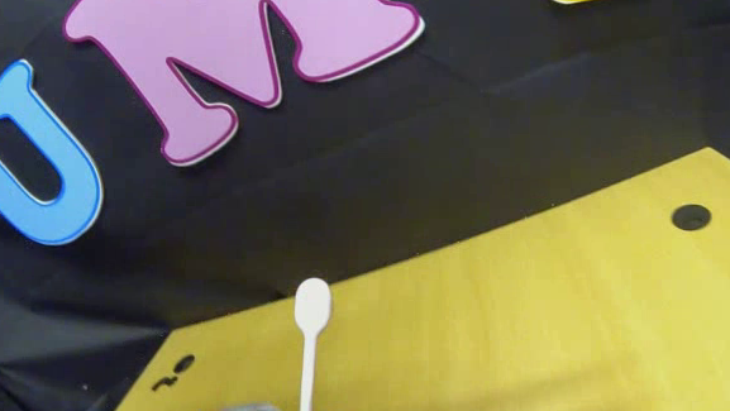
**Please compare the spot at [389, 1] and the table seen at [616, 343] and say which is nearer to the camera.**
That's the table seen at [616, 343].

**How far away does the spot at [432, 101] sit from the point where this was shot?**
45.3 cm.

**Distance of the spot at [486, 377] relative to the table seen at [616, 343]?**
Estimated: 13.6 cm.

**Please tell me whether the spot at [133, 291] or the spot at [475, 41] is farther from the camera.**
Probably the spot at [133, 291].

